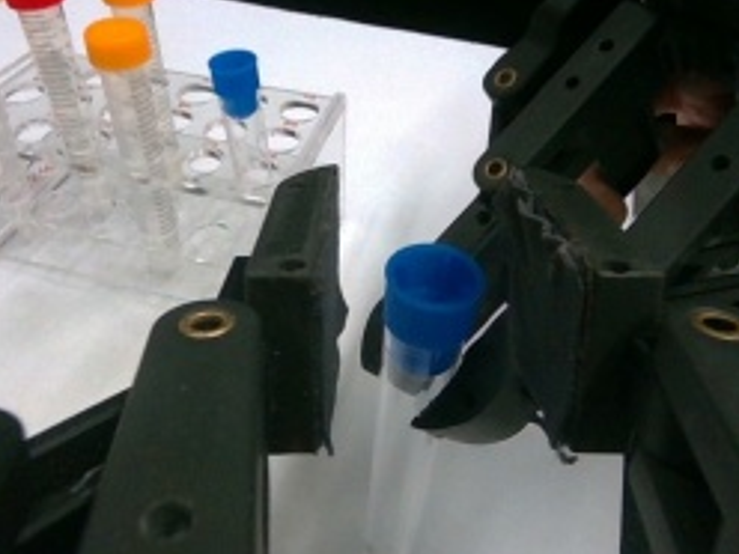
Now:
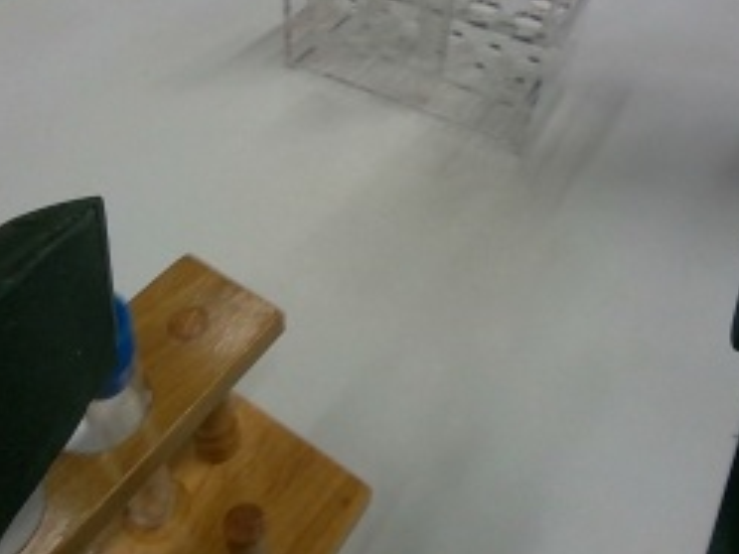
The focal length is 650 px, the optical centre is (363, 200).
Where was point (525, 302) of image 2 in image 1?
out of view
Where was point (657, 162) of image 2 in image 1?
hidden
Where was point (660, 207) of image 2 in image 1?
hidden
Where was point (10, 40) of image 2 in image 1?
out of view
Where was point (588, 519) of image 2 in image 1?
out of view
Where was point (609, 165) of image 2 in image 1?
hidden
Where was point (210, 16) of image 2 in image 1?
out of view
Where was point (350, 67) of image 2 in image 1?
[64, 248]
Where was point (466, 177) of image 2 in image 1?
hidden
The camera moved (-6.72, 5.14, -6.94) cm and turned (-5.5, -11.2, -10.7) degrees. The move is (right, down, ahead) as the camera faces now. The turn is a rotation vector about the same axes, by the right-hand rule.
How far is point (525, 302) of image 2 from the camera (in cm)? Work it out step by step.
Same point in image 1: out of view, so can't triangulate
Depth by eye ≈ 28.3 cm
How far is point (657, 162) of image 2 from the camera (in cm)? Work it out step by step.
Same point in image 1: hidden, so can't triangulate
Depth by eye ≈ 35.5 cm
